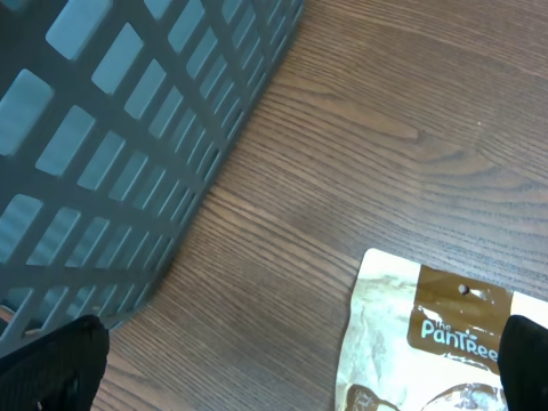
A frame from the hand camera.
> State the distance between the gripper fingertips and the grey basket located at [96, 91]. (Unit: cm) Round it. Leave out the unit.
12
> How far away along the pointing direction is the brown-and-cream Pantree snack pouch from the gripper fingertips, in cm? Round it. Leave out the unit.
13
> Do you need to move left to be aligned with the brown-and-cream Pantree snack pouch? (Y/N)
N
